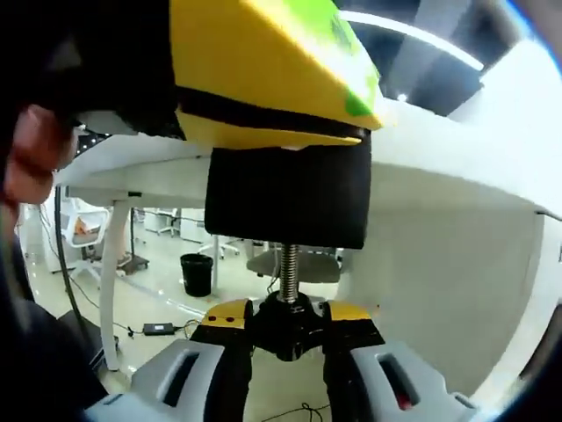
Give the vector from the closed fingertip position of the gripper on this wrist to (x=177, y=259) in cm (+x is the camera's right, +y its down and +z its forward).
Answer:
(-136.0, 54.2, 175.8)

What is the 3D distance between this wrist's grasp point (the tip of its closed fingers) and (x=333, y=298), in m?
1.497

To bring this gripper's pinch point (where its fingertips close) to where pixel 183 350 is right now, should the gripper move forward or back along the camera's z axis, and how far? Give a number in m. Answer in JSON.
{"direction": "back", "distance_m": 0.081}

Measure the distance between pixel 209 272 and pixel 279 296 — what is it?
1.401 meters

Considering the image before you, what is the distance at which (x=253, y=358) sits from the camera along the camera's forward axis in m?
0.672

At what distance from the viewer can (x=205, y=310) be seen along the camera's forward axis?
1.025 meters

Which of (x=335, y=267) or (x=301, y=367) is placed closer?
(x=301, y=367)

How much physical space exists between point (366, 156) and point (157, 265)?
2202mm

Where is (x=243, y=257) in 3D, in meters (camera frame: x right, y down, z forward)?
(-0.634, 0.648, 2.451)

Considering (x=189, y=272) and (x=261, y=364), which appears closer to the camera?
(x=261, y=364)

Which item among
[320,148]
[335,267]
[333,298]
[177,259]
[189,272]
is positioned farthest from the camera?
[177,259]

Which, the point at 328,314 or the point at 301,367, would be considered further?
the point at 301,367

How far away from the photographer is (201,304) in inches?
42.75

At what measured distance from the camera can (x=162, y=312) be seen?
84.9cm

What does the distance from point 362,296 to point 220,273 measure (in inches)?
59.53

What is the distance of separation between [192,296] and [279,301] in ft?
4.737

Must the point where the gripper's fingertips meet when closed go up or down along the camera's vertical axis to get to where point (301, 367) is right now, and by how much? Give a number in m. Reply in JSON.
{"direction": "down", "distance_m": 0.682}

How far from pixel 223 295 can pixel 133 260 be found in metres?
1.047

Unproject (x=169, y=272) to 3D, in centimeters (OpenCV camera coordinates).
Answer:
(-120.3, 61.7, 148.9)

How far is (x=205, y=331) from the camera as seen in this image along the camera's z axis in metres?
0.063

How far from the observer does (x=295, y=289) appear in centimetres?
8.4

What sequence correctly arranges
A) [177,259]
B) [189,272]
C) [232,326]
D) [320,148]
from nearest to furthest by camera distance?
[320,148], [232,326], [189,272], [177,259]

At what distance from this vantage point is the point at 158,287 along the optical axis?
3.770ft

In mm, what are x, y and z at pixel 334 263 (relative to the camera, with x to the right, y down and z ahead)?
(251, 299, 997)

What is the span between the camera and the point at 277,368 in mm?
619

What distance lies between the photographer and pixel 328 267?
0.954m

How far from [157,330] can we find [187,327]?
0.621 ft
